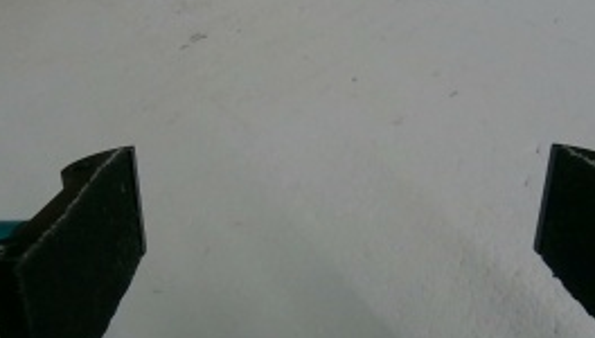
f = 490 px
[request] Distance of pixel (260, 23) from the lens (metres)? Number only.
[reply] 0.250
[request] How far from the camera would you say pixel (336, 82) is (metres)? Number only.
[reply] 0.221
[request] Distance from pixel (359, 237) to pixel (260, 23) (metres)? Number only.
[reply] 0.135
[request] Say which is nearer to the lens: pixel (199, 212) or pixel (334, 95).
[reply] pixel (199, 212)
[request] I want to know how far pixel (359, 237) is from the camera. (in metres) Number only.
[reply] 0.168
[request] Which of these is closer to the viewer: pixel (494, 163) or pixel (127, 1)?
[reply] pixel (494, 163)
